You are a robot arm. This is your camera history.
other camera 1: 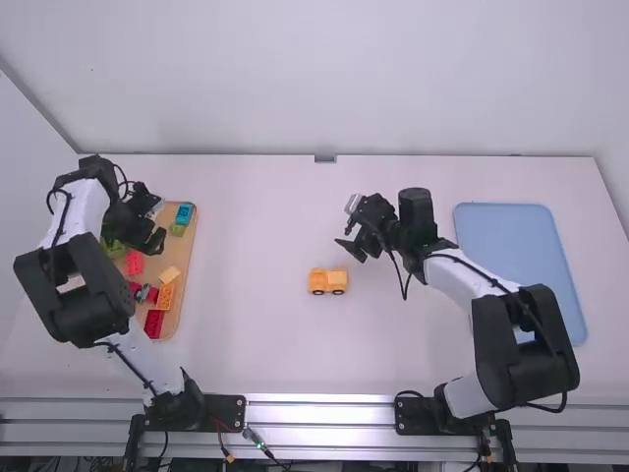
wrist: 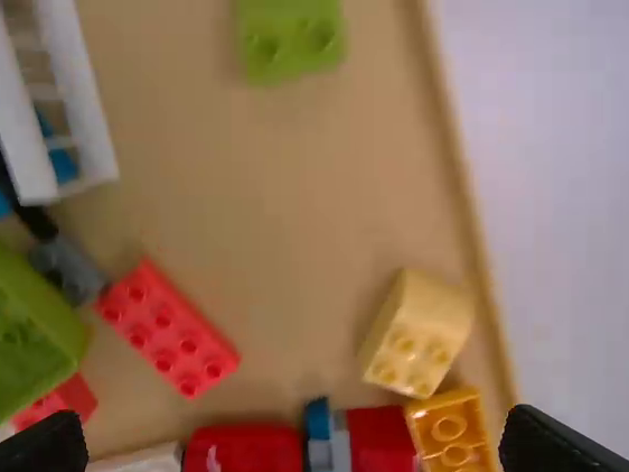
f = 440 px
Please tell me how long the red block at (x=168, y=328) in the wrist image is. Roughly 0.063 m.
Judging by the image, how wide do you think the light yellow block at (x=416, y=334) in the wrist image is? Close to 0.037 m.
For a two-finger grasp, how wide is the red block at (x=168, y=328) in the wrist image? That'd be about 0.033 m.
